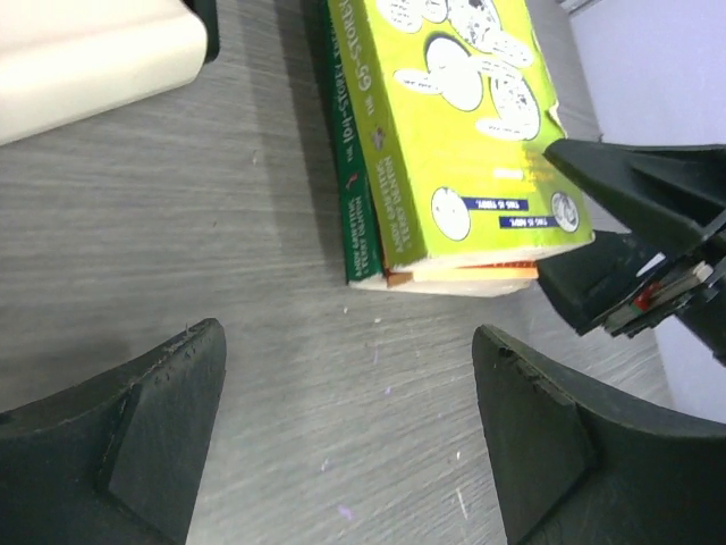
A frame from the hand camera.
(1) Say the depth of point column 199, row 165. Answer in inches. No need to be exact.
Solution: Estimated at 8in.
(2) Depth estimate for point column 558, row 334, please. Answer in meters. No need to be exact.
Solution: That's 0.38m.
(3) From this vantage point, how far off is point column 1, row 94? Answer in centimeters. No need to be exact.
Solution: Roughly 14cm.
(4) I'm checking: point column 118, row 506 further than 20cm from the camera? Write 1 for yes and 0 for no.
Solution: 0
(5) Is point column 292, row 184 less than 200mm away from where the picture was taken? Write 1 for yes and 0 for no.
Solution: 0
